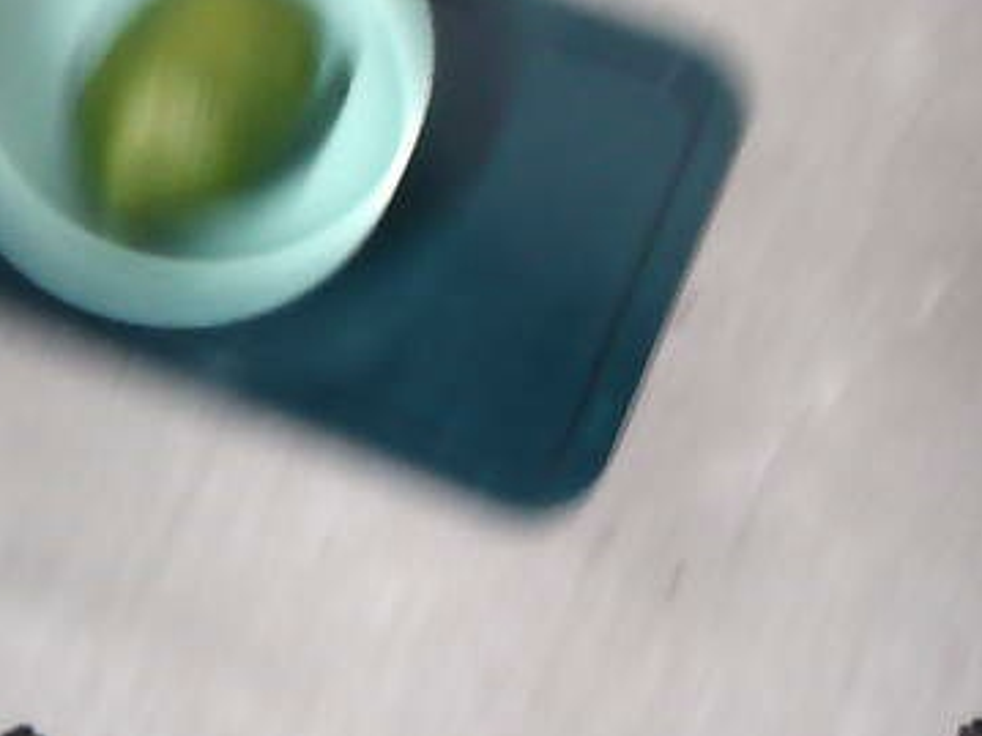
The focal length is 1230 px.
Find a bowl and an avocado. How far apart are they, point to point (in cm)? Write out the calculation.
Bowl: pixel (17, 184), depth ≈ 32.8 cm
Avocado: pixel (192, 102), depth ≈ 33.0 cm
Difference across the image ≈ 5.1 cm
Depth difference = 33.0 - 32.8 = 0.2 cm
Straight-line distance = sqrt(difference across the image^2 + depth difference^2) = sqrt(5.1^2 + 0.2^2) = 5.1 cm
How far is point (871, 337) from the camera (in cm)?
37.6
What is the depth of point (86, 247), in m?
0.328
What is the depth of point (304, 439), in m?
0.368
